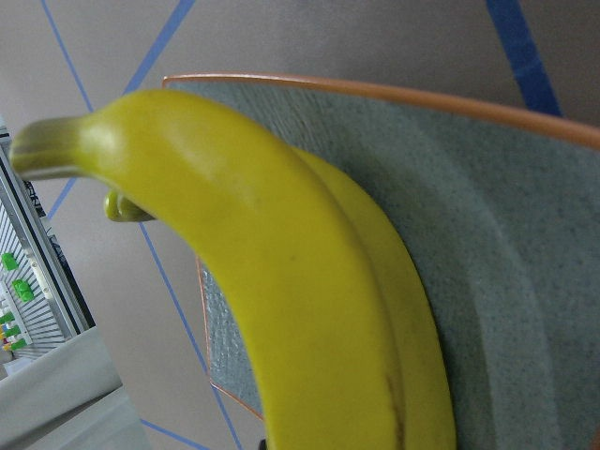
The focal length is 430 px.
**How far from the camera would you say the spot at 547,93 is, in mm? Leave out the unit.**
154

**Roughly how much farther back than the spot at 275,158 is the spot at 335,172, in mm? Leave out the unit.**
52

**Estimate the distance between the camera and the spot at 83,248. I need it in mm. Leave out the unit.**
670

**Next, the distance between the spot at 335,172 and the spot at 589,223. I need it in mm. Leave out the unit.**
83

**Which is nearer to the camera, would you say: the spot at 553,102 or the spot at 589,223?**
spot at 589,223

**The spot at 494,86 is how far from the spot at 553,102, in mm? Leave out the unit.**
22

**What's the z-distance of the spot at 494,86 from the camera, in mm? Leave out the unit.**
166

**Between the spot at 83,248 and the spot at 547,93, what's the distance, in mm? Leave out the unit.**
671

